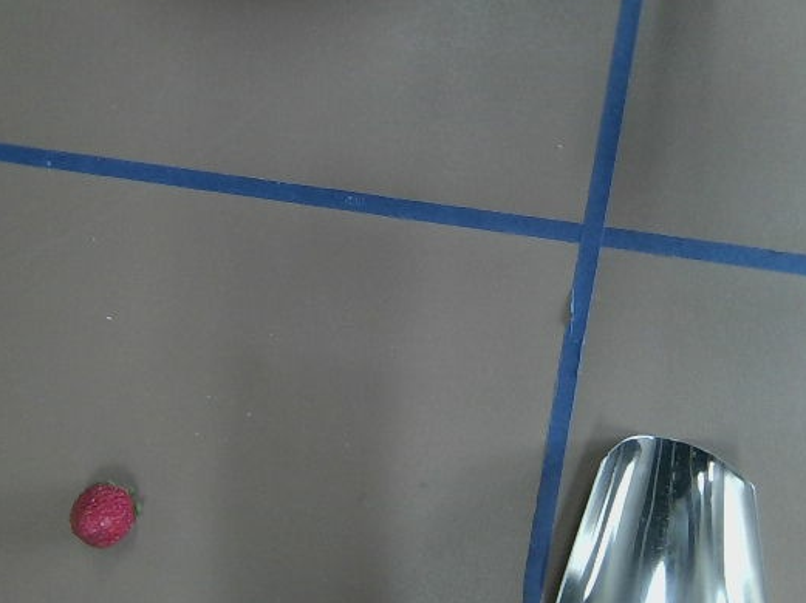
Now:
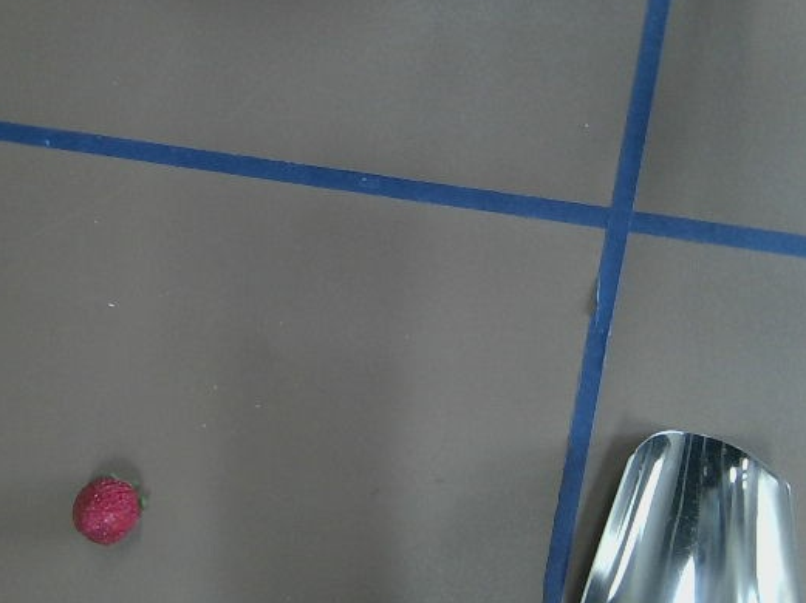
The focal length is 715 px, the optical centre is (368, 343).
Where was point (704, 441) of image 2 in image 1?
[673, 445]
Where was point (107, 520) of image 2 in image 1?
[103, 524]
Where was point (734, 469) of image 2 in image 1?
[701, 472]
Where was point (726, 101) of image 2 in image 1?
[690, 123]
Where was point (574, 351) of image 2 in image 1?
[550, 360]
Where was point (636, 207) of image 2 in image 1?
[607, 223]
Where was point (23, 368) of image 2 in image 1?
[24, 379]
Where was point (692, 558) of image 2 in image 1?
[664, 558]
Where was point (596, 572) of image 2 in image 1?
[571, 572]
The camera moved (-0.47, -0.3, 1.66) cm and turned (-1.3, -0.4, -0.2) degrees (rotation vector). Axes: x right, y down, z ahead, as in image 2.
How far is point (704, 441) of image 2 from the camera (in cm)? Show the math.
Match in image 1: (673, 445)
Lens distortion: small
Corrected for the turn = (673, 445) rotated by (1.3, 0.4, 0.2) degrees = (678, 430)
Parallax in x = 678 - 704 = -26 px
Pixels from centre = 678 - 368 = 310 px
Depth = (focal length * move right - pixels from centre * move ahead) / parallax = (715 * (-0.47) - 310 * 1.66) / (-26) = (-336.05 - 514.6) / (-26) = -850.65 / (-26) = 32.7 cm
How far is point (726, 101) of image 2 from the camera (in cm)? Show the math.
Match in image 1: (690, 123)
Lens distortion: small
Corrected for the turn = (690, 123) rotated by (1.3, 0.4, 0.2) degrees = (699, 106)
Parallax in x = 699 - 726 = -27 px
Pixels from centre = 699 - 368 = 331 px
Depth = (focal length * move right - pixels from centre * move ahead) / parallax = (715 * (-0.47) - 331 * 1.66) / (-27) = (-336.05 - 549.46) / (-27) = -885.51 / (-27) = 32.8 cm
